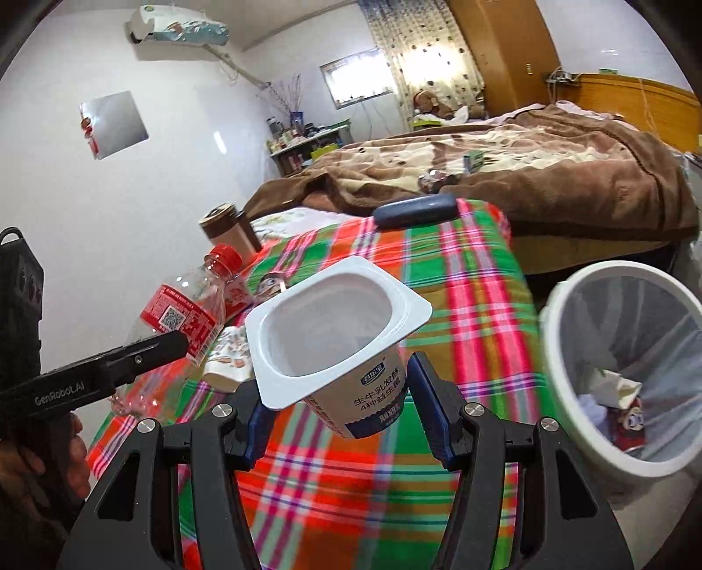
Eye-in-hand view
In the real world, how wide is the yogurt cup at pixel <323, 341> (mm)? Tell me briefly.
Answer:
It measures about 68 mm.
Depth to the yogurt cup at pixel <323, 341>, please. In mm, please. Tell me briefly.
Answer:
119 mm.
